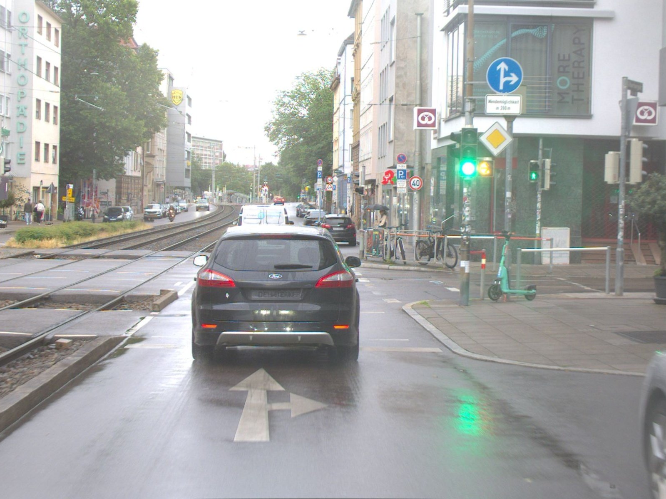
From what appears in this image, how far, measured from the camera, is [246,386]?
14.0 meters

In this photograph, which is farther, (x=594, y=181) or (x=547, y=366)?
(x=594, y=181)

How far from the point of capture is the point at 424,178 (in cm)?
5892

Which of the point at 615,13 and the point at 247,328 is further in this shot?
the point at 615,13

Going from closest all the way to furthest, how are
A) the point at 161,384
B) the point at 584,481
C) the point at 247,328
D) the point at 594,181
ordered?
the point at 584,481
the point at 161,384
the point at 247,328
the point at 594,181

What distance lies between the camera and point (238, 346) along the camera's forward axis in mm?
14223

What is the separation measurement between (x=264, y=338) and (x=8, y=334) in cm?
537

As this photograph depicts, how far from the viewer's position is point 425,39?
194 ft

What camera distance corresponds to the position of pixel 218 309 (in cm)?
1425

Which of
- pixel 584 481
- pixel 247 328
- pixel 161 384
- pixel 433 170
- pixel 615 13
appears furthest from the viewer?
pixel 433 170

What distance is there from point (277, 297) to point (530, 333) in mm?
5588

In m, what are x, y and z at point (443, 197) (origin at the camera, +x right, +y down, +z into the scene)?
(4.55, -2.14, 58.87)

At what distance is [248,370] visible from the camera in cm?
1462

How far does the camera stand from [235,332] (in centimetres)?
1413

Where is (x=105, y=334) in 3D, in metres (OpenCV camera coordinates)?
(-2.94, 1.09, 18.46)

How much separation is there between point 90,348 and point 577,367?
18.0 feet

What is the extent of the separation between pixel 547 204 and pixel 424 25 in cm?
1886

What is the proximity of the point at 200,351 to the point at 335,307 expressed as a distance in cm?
144

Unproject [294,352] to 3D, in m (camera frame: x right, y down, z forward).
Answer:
(-0.39, 1.02, 14.15)

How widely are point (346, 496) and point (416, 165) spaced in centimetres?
5163

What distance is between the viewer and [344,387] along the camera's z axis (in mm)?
14205

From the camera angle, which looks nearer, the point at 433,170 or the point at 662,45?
the point at 662,45

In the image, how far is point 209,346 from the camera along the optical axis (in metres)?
14.3
